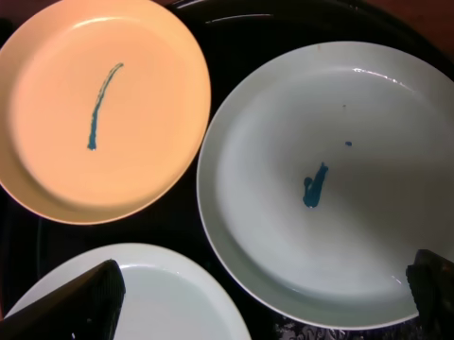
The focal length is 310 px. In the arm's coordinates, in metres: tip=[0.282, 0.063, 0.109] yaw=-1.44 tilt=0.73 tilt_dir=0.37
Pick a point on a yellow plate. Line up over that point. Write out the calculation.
Yellow plate: pixel (96, 97)
Spot straight below the gripper: (293, 267)
Gap right in the picture ~ -0.157 m
Gap up in the picture ~ 0.132 m
Picture right, in the arm's axes = (cos(yaw), sin(yaw)) = (cos(-1.44), sin(-1.44)) = (0.130, -0.991)
Picture up, in the arm's axes = (-sin(yaw), cos(yaw)) = (0.991, 0.130)
Move = gap right * picture right + gap up * picture up = -0.157 * (0.130, -0.991) + 0.132 * (0.991, 0.130) = (0.110, 0.173) m
Goal = tip + move = (0.282, 0.063) + (0.110, 0.173) = (0.392, 0.236) m
Distance to move = sqrt(0.110**2 + 0.173**2) = 0.205 m
Lined up already (within 0.02 m)? 0.205 >= 0.02, so no
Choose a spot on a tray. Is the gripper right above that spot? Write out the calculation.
Tray: pixel (247, 31)
Spot straight below the gripper: (293, 267)
Gap right in the picture ~ -0.034 m
Gap up in the picture ~ 0.186 m
Picture right, in the arm's axes = (cos(yaw), sin(yaw)) = (cos(-1.44), sin(-1.44)) = (0.130, -0.991)
Picture up, in the arm's axes = (-sin(yaw), cos(yaw)) = (0.991, 0.130)
Move = gap right * picture right + gap up * picture up = -0.034 * (0.130, -0.991) + 0.186 * (0.991, 0.130) = (0.180, 0.058) m
Goal = tip + move = (0.282, 0.063) + (0.180, 0.058) = (0.462, 0.121) m
Distance to move = sqrt(0.180**2 + 0.058**2) = 0.189 m
Lined up (within 0.02 m)? 0.189 >= 0.02, so no
